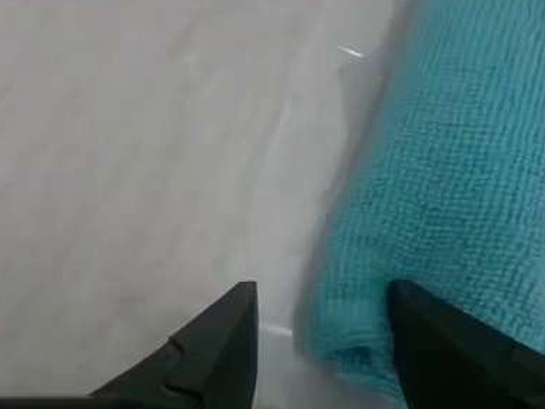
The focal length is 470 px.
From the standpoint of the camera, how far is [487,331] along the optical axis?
7.9 centimetres

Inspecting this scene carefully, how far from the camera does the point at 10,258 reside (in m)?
0.119

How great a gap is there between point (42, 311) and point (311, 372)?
70mm

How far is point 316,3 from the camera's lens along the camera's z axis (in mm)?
161

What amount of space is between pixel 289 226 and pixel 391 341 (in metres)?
0.044

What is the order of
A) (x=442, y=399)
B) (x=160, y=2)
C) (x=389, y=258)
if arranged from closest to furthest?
(x=442, y=399), (x=389, y=258), (x=160, y=2)

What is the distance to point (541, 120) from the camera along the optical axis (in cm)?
12.4

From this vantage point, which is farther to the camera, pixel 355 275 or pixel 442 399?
pixel 355 275

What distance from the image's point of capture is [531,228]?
0.112 m

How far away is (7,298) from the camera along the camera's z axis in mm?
116

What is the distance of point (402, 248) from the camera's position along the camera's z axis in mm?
114

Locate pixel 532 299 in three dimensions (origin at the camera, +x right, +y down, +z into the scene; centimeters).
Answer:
(6.2, 2.3, 10.8)

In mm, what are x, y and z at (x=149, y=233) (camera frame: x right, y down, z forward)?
(-33, 8, 126)

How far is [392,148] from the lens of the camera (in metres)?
0.126

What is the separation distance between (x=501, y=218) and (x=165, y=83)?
0.101 metres

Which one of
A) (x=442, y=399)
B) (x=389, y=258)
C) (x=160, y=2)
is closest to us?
(x=442, y=399)

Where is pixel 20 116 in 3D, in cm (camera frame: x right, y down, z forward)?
(-7.1, -2.5, 13.2)

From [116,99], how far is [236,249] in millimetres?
57

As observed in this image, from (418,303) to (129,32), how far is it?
117 millimetres

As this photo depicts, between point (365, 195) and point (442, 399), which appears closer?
point (442, 399)

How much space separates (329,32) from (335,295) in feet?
0.299

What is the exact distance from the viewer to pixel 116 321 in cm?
11.8

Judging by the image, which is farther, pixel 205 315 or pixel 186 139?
pixel 186 139
